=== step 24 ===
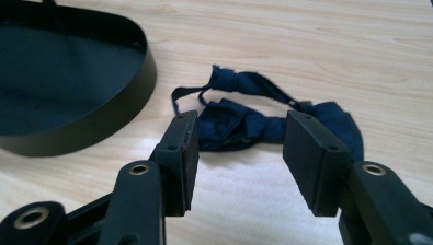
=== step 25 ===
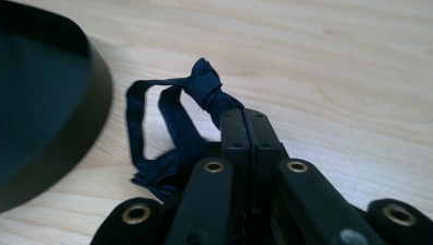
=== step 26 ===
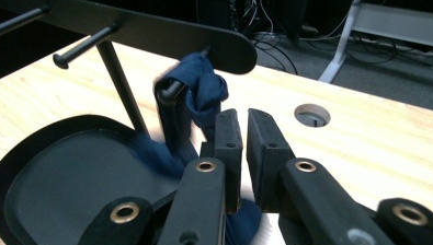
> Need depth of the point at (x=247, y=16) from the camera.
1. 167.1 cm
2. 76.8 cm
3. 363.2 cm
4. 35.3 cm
1.
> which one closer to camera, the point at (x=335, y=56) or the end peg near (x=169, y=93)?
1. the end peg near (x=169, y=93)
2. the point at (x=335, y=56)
1.
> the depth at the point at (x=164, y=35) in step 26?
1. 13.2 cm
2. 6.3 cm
1.
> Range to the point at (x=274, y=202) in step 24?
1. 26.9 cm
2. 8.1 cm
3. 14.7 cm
3.
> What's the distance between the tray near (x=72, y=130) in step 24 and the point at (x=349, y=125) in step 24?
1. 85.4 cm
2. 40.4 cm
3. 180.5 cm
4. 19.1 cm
4.
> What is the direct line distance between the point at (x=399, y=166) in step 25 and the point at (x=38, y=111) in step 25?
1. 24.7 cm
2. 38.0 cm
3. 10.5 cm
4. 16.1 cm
1.
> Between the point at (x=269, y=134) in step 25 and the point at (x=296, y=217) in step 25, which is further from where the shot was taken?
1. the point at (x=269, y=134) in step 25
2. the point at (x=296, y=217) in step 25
1.
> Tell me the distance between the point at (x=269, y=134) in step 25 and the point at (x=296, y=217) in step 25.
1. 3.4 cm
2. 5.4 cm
1.
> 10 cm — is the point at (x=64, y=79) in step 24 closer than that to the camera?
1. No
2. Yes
1.
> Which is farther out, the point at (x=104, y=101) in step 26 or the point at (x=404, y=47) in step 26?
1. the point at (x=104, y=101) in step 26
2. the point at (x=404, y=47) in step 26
2.
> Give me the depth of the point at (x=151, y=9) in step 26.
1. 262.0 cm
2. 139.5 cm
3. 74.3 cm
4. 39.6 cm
2.
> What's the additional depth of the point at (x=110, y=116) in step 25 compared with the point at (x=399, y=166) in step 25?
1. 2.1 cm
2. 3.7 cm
2.
